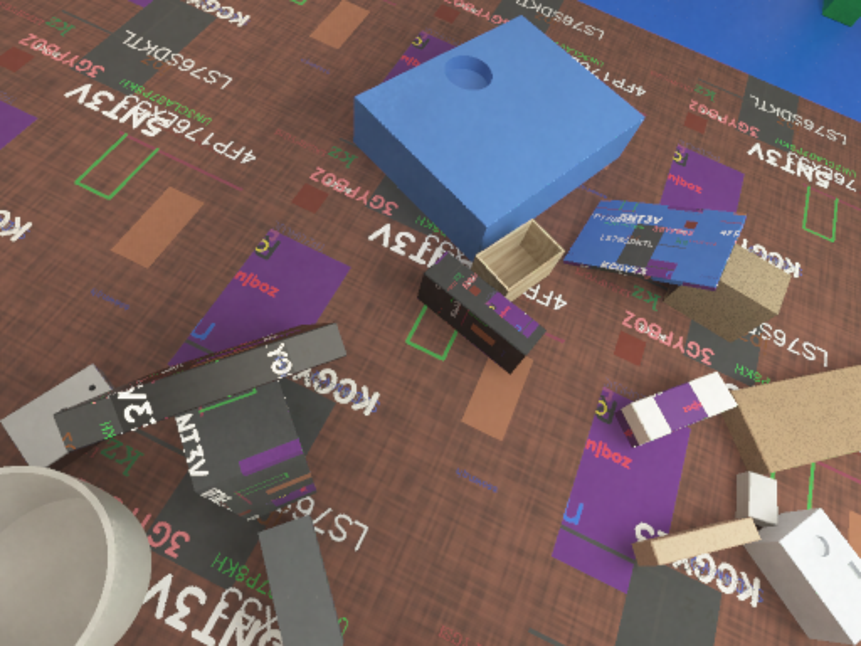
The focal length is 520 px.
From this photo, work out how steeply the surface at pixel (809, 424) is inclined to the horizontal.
approximately 0 degrees
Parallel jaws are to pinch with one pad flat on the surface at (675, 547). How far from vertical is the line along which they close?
approximately 1 degree
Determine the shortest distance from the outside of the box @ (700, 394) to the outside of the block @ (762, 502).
approximately 4.5cm
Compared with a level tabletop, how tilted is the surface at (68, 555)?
approximately 0 degrees
